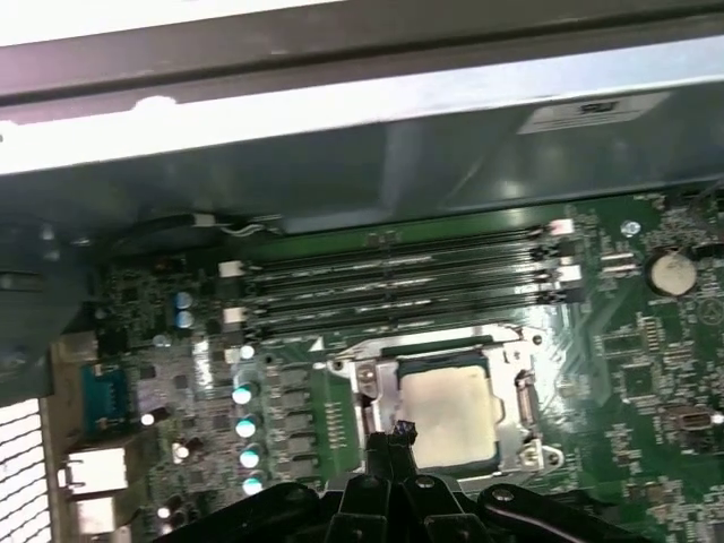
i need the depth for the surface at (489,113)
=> 2.7 inches
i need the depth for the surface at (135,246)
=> 7.6 inches
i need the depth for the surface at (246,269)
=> 8.0 inches
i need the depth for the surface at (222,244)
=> 8.5 inches
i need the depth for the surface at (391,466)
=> 5.0 inches
